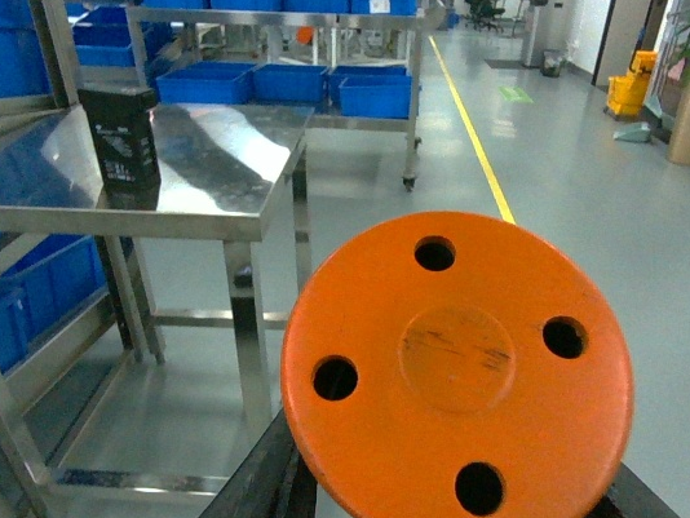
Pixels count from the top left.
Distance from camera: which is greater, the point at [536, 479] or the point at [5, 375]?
The point at [5, 375]
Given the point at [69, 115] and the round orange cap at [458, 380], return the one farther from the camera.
The point at [69, 115]
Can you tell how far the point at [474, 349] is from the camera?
2.5 inches
